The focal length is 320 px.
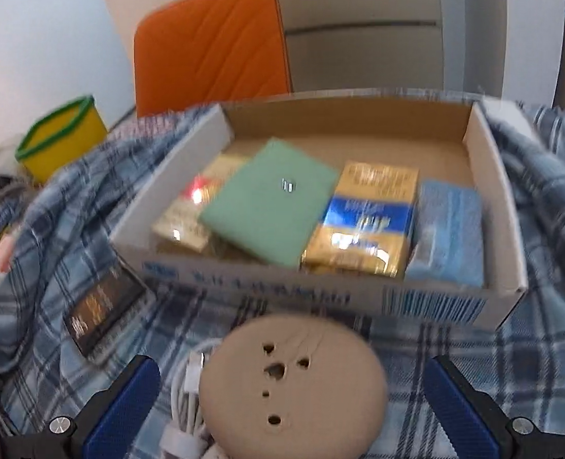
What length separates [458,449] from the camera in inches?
2.51

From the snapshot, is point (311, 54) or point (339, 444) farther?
point (311, 54)

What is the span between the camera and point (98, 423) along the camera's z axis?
59mm

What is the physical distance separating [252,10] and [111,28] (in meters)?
3.258

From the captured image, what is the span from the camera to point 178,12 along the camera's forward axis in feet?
1.465

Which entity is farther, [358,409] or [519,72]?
[519,72]

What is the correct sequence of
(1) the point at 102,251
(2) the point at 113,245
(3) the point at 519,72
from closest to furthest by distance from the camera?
(2) the point at 113,245 < (1) the point at 102,251 < (3) the point at 519,72

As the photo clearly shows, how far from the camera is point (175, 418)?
0.127m

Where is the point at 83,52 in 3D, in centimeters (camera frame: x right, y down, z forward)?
(-188.6, -174.8, 222.2)

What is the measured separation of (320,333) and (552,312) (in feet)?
0.413

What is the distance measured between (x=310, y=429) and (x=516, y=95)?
1.232 m

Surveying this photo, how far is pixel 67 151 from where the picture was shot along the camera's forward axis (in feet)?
1.135

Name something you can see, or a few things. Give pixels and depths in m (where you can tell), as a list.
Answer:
- coiled white cable (174, 454)
- green pouch (269, 199): 0.204 m
- cardboard box (329, 297): 0.150 m

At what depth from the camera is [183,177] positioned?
0.258 m

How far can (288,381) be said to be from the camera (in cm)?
11.5

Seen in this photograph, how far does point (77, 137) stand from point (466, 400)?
1.524 feet

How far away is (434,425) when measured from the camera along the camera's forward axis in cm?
11.1

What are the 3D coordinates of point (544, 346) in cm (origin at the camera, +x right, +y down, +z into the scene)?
(13.2, 5.4, 11.0)
